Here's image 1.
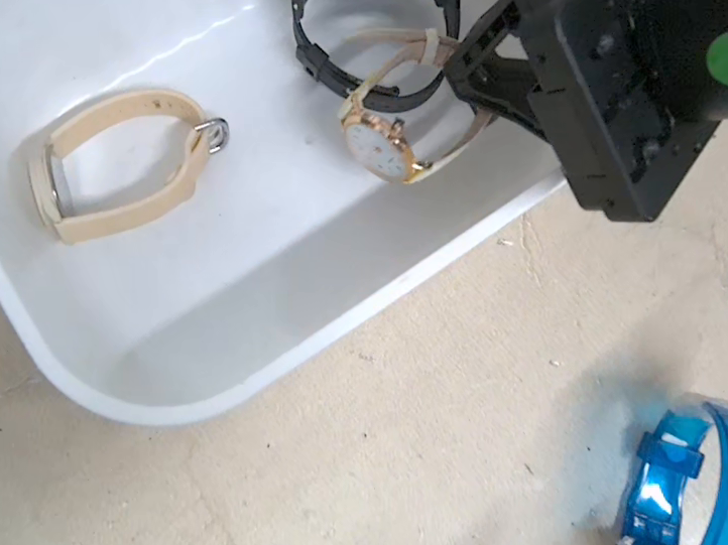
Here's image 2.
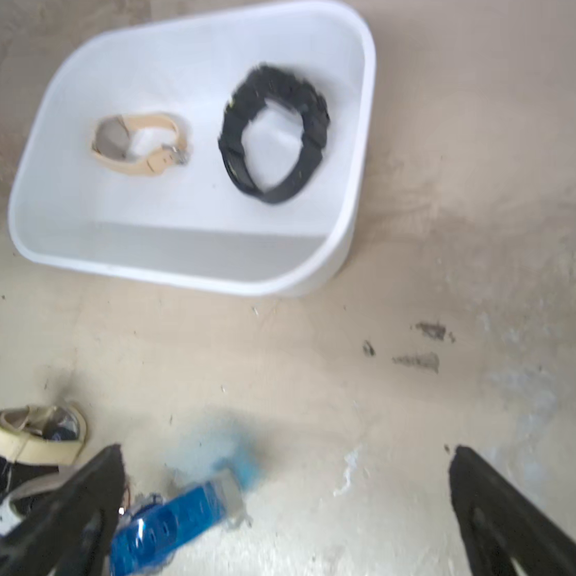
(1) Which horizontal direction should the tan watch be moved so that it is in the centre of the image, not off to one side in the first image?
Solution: right
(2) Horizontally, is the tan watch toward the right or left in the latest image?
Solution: left
